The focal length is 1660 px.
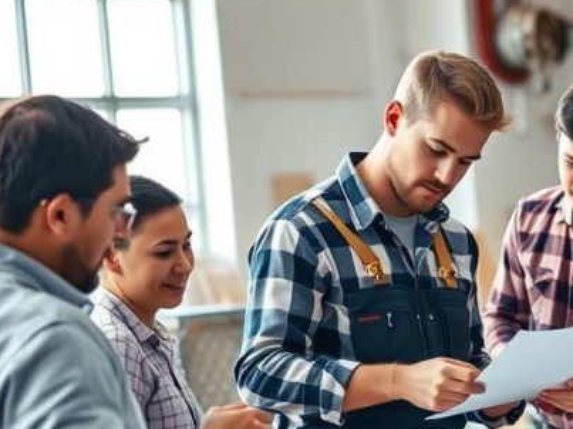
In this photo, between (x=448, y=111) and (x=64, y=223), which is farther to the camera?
(x=448, y=111)

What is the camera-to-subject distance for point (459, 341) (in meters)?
3.01

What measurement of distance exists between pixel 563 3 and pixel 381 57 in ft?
3.43

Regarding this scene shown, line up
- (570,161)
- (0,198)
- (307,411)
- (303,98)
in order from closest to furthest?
(0,198), (307,411), (570,161), (303,98)

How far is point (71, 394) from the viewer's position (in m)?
1.92

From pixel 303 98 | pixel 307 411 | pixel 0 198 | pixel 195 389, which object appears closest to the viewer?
pixel 0 198

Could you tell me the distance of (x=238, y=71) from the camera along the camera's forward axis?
7587 mm

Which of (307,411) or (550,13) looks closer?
(307,411)

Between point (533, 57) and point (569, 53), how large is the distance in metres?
0.44

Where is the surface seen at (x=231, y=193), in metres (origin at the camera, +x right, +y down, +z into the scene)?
(-0.25, -0.09, 7.52)

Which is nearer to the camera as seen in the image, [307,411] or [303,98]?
[307,411]

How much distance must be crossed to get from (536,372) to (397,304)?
0.28 m

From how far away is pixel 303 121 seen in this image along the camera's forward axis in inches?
310

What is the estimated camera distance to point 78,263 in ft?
6.79

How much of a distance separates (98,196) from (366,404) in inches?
33.0

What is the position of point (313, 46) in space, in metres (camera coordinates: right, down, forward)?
(0.13, -0.79, 7.89)

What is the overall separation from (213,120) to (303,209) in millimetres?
4690

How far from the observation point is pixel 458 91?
2826 mm

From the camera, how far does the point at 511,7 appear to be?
26.8 ft

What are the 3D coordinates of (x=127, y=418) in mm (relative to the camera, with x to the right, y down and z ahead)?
(-192, 248, 2036)

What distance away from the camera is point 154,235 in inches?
123

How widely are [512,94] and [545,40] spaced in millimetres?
393

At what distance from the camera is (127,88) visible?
7.53 meters
